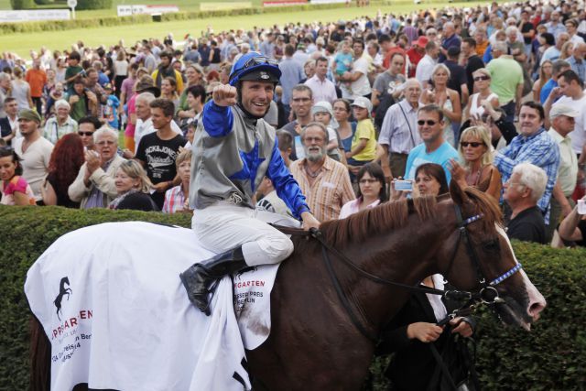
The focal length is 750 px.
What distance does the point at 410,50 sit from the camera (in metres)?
17.8

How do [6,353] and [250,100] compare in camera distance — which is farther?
[6,353]

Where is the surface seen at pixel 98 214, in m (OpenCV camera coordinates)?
(-1.64, 0.16, 6.35)

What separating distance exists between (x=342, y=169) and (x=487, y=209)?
11.1ft

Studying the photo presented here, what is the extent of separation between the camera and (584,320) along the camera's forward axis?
4539mm

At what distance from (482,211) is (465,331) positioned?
2.54ft

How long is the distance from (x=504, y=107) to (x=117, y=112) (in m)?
9.78

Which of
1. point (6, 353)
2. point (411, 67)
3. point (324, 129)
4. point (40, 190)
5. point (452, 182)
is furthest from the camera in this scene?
point (411, 67)

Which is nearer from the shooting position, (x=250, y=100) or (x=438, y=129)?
(x=250, y=100)

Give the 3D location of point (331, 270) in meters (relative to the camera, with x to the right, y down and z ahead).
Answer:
(0.22, 0.42, 4.25)

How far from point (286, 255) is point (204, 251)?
516 millimetres

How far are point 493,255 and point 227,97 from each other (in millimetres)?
1604

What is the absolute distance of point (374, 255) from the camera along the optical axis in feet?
13.7

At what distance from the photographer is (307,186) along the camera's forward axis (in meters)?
7.24

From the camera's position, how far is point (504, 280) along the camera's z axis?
3.90 metres

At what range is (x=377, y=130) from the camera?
1381 centimetres

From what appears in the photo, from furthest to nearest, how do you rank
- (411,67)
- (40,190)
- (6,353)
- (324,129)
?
(411,67) > (40,190) > (324,129) > (6,353)

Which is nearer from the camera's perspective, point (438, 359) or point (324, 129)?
point (438, 359)

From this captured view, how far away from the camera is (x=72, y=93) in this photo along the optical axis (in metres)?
16.0

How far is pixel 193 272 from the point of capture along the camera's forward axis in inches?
168

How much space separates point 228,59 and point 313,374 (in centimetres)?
1800

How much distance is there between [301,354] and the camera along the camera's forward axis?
4172mm

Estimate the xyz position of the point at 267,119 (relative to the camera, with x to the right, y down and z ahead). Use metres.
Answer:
(-0.37, -1.13, 11.14)
